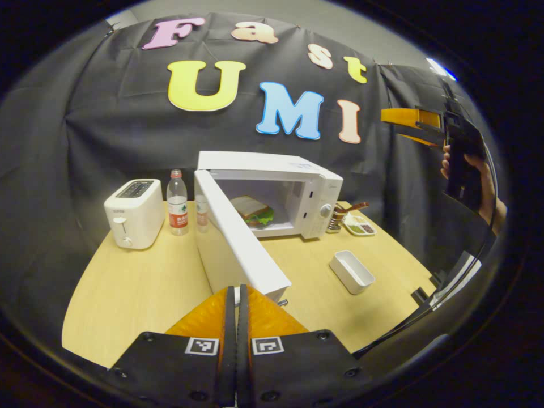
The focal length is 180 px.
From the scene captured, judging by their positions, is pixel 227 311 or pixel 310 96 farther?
pixel 310 96

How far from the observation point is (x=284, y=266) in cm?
51.2

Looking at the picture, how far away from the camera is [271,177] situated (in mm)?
492

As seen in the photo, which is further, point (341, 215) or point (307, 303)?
point (341, 215)

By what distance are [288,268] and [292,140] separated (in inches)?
27.18

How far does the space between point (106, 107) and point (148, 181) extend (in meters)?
0.47

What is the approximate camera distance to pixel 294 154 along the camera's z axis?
3.015 ft

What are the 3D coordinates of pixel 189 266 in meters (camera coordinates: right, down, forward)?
(-0.219, 0.197, 0.431)

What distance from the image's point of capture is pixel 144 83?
450mm

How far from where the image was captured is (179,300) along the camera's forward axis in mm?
321

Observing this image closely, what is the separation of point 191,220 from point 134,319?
1.523 ft

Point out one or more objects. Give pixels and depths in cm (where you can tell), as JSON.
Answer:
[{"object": "microwave", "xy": [294, 170], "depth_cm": 52.0}, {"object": "door", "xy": [237, 250]}]

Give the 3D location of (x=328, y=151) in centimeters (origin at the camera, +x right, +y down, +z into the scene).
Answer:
(33.4, -33.3, 96.3)

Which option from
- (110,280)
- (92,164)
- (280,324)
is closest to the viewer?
(280,324)

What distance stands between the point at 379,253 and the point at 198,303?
704 mm

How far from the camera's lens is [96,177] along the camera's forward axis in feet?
1.67

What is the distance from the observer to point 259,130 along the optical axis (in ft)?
2.60

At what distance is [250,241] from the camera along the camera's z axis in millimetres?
187
